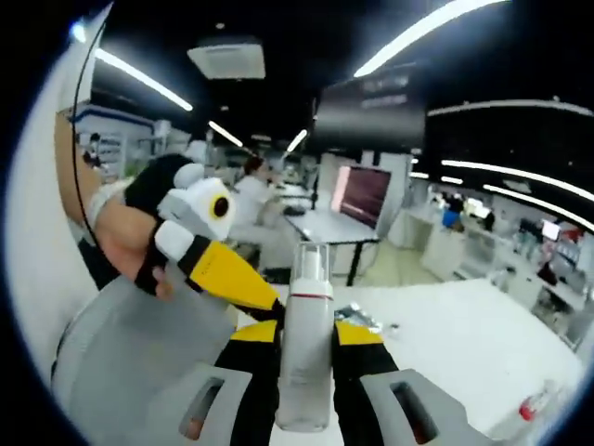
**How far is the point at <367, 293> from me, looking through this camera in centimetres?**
55.0 cm

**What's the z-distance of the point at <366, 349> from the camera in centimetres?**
7.4 cm

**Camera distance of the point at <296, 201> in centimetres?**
149.2 cm

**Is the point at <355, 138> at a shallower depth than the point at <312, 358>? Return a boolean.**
false

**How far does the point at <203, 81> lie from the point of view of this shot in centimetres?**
227.9 cm

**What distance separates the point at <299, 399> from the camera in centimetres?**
7.5 cm

